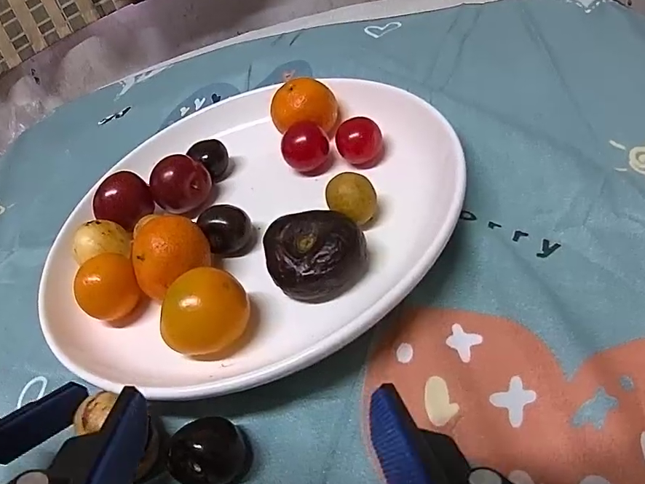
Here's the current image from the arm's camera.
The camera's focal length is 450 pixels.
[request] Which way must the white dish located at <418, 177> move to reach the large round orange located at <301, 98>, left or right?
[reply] left
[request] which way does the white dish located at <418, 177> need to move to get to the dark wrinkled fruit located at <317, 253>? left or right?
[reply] left
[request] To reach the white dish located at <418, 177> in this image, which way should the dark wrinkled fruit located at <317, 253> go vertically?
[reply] up
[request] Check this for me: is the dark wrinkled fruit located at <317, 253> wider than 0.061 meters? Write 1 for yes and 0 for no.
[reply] 0
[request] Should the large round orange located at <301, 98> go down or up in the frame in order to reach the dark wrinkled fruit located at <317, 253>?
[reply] down
